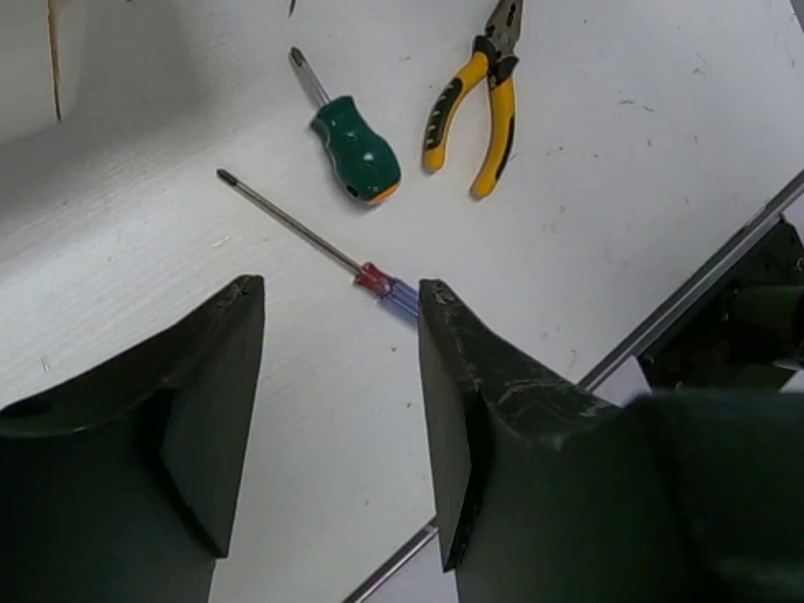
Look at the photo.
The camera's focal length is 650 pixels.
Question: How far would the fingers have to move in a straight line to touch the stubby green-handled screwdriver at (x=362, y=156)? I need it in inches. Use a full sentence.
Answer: Right now, the stubby green-handled screwdriver at (x=362, y=156) is 8.4 in from the gripper tips.

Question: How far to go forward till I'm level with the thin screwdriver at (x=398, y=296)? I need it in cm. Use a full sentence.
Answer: The gripper's remaining advance to be level with the thin screwdriver at (x=398, y=296) is 12.4 cm.

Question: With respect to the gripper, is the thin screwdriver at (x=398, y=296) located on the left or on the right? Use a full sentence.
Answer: Compared with the jaws, the thin screwdriver at (x=398, y=296) is off to the right.

